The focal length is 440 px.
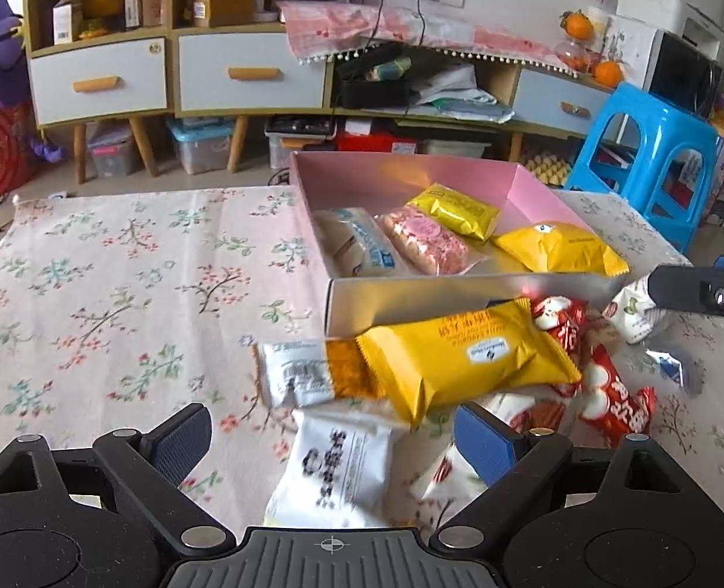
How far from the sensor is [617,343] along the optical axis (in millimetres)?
287

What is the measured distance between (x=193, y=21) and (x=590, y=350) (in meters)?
1.068

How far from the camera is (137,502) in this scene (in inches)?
2.53

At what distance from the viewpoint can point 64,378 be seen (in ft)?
0.729

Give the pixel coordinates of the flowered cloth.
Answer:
(98, 309)

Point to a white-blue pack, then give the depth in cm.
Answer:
(363,244), 31.7 cm

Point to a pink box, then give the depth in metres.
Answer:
(427, 174), 0.434 metres

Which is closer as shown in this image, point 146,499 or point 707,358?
point 146,499

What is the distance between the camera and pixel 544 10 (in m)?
1.186

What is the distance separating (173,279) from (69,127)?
982mm

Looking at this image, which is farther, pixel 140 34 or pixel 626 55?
pixel 626 55

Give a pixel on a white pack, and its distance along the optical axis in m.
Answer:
[333, 474], 0.191 m

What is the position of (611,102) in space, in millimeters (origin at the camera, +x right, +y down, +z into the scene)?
(736, -560, 1046)

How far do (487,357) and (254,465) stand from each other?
135 mm

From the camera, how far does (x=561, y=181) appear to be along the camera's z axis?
1.359 metres

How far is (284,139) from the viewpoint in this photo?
1.098m

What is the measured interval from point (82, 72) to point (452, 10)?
109.9 cm

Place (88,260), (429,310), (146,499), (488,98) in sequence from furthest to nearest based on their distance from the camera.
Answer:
(488,98), (88,260), (429,310), (146,499)

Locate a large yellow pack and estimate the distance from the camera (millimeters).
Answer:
(463, 362), 230 millimeters

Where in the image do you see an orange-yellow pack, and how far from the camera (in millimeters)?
(563, 250), 299 millimeters

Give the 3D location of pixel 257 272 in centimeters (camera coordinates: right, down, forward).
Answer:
(-7.8, -1.6, 32.3)

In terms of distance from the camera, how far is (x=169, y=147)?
110.1 cm

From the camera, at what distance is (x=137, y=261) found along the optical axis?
0.316 metres
